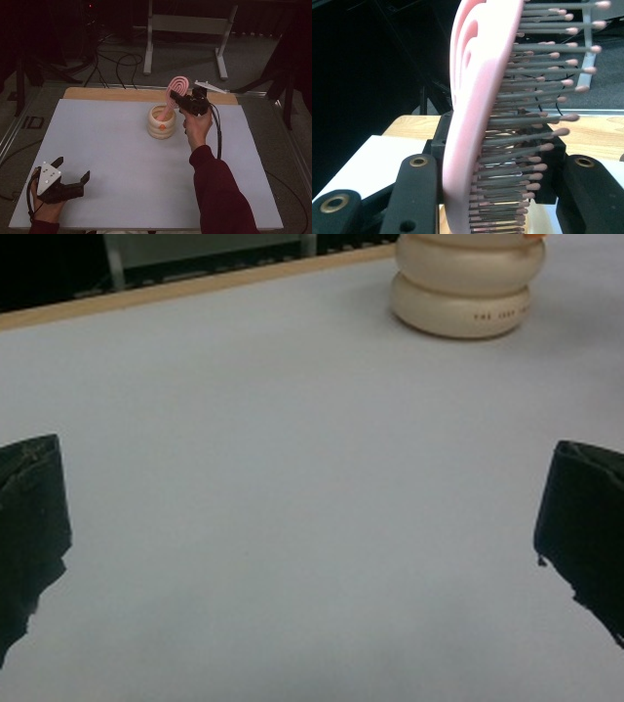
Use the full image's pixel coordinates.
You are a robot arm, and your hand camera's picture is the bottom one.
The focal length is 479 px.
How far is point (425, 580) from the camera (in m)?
0.189
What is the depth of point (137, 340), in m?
0.363
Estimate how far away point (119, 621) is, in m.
0.178
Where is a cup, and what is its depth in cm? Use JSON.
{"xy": [475, 267], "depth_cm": 31.4}
